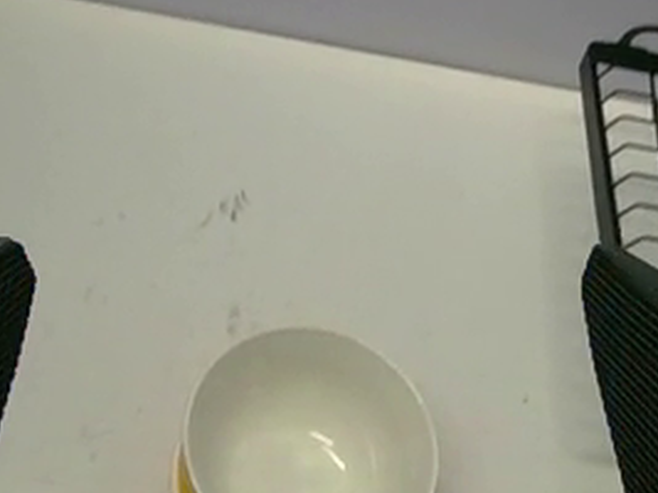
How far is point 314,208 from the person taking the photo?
2.100 ft

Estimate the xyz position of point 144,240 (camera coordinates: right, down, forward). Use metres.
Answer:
(-0.115, -0.005, 0.603)

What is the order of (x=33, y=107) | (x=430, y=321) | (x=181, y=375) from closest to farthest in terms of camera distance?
(x=181, y=375), (x=430, y=321), (x=33, y=107)

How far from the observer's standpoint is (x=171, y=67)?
0.695 metres

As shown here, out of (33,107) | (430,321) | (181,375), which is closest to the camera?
(181,375)

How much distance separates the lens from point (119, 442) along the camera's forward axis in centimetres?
52.5

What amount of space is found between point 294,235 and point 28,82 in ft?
0.718

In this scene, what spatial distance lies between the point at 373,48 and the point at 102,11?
0.684 ft

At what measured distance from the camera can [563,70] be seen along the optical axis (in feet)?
2.432

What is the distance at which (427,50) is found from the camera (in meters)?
0.736

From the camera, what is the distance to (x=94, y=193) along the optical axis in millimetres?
618

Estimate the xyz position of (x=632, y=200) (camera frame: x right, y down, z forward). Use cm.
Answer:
(21.8, -3.4, 69.2)

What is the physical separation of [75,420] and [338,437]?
0.486 ft

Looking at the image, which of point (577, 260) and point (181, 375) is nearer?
point (181, 375)

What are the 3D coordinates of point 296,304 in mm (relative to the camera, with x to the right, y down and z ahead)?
(-19, 34, 595)

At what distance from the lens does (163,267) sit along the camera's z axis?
593 millimetres

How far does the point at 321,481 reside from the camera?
1.569 ft

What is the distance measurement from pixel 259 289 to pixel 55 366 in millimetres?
127

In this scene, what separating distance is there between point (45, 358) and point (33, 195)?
4.59 inches

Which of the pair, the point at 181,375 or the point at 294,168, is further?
the point at 294,168

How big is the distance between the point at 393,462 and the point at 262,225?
211 millimetres

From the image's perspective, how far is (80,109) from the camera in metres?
0.658
